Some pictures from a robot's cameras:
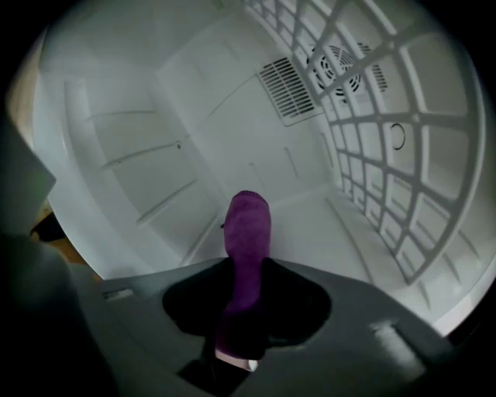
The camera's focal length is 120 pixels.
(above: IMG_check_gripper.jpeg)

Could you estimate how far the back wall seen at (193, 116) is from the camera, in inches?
6.4 inches
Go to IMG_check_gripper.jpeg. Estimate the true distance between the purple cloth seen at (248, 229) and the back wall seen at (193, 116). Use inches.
7.8 inches
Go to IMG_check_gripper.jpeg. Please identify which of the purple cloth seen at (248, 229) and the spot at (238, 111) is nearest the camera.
The purple cloth seen at (248, 229)
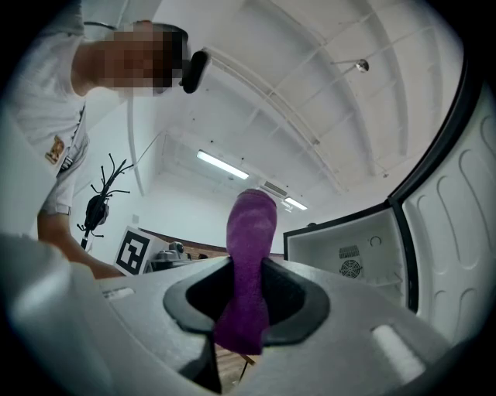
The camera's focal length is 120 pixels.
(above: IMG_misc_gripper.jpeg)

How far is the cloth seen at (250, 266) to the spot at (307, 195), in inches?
177.1 inches
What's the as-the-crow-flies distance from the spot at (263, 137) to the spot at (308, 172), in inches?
68.2 inches
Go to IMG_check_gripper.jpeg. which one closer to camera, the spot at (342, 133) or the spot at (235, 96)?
The spot at (342, 133)
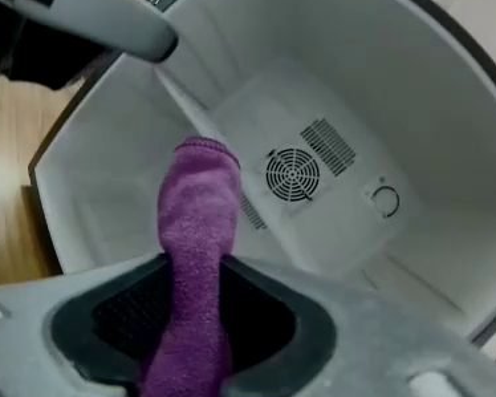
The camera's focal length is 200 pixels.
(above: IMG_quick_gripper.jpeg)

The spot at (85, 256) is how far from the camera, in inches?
7.6 inches
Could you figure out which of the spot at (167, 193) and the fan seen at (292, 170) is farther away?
The fan seen at (292, 170)
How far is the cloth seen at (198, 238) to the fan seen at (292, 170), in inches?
9.2 inches
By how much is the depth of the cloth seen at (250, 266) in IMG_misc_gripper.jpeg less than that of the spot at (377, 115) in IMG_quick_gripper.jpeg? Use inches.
6.0 inches
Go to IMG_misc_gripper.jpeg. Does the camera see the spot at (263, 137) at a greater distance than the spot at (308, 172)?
No
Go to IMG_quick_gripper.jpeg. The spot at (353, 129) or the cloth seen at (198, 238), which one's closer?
The cloth seen at (198, 238)
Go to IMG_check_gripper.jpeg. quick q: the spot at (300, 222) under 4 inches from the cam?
No
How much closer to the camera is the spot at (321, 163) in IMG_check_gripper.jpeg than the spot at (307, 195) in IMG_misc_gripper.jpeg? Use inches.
152.3 inches
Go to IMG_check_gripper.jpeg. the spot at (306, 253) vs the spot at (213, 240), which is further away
The spot at (213, 240)
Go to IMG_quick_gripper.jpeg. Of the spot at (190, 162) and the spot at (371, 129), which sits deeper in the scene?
The spot at (371, 129)
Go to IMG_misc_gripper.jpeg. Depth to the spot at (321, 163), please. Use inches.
107.6 inches
